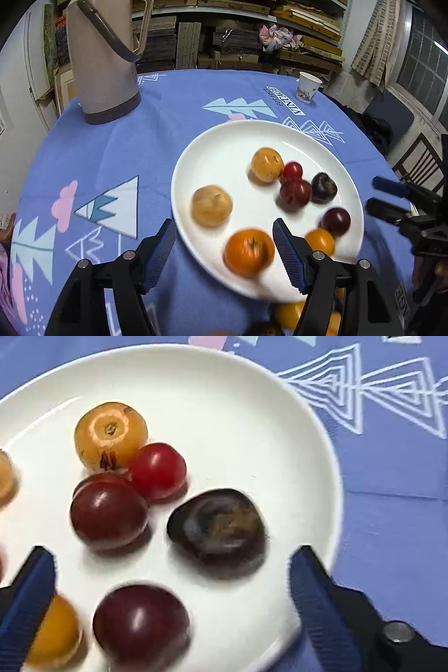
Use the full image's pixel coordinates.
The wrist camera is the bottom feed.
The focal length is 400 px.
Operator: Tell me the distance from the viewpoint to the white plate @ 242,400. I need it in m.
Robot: 0.249
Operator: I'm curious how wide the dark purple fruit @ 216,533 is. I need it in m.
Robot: 0.042
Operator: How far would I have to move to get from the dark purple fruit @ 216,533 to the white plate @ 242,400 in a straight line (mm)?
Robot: 103
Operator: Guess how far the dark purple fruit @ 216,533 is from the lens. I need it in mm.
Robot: 178
